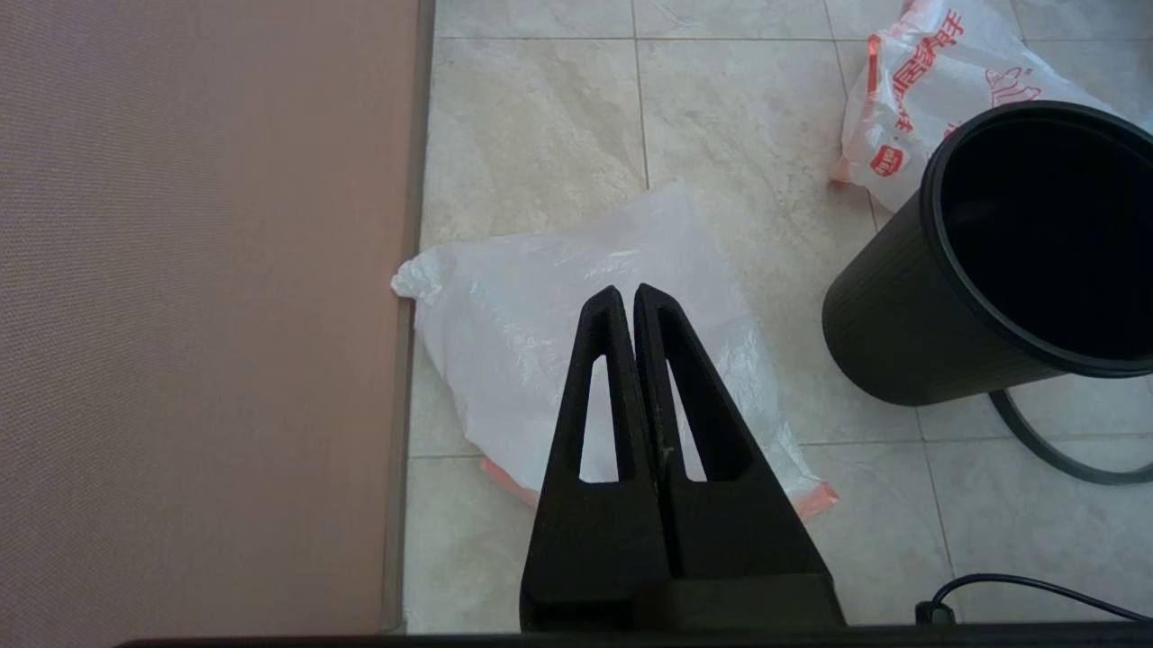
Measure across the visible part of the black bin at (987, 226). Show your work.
True size ≈ 25.1 cm
Edge pixels: (987, 112), (987, 391)
Apparent size = 391 − 112 = 279 px
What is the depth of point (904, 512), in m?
0.67
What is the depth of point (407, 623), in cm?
62.8
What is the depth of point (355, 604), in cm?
51.3
